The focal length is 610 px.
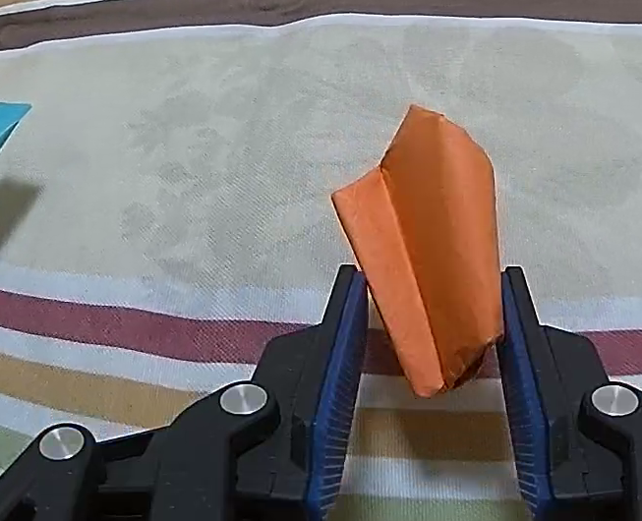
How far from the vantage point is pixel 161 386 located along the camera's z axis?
0.149m

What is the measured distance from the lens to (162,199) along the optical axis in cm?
18.2

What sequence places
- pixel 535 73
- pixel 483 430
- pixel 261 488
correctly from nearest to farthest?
pixel 261 488
pixel 483 430
pixel 535 73

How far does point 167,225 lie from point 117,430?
0.062 m

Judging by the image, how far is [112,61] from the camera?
0.228 meters

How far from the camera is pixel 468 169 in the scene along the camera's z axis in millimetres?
118

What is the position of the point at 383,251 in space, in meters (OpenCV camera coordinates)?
(0.013, -0.002, 0.123)

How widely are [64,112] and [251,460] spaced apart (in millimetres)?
182

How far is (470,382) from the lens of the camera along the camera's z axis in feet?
0.445

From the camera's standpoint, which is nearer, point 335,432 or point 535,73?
point 335,432

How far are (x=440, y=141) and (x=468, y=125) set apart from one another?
0.205ft

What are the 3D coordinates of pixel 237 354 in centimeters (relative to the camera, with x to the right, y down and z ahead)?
(-2.1, 2.4, 15.1)

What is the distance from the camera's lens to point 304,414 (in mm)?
85

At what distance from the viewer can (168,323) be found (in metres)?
0.159

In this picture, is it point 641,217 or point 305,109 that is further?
point 305,109

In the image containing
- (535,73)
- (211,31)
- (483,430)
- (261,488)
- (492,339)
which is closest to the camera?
(261,488)

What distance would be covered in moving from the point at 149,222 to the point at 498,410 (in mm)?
111

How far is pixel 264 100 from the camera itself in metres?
0.197

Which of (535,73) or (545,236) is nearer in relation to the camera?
(545,236)

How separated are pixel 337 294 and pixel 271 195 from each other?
0.070 m

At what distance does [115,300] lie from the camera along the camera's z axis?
0.166 m

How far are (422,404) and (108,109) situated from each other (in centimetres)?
15.3

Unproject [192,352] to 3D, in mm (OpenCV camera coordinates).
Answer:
(-33, 24, 153)
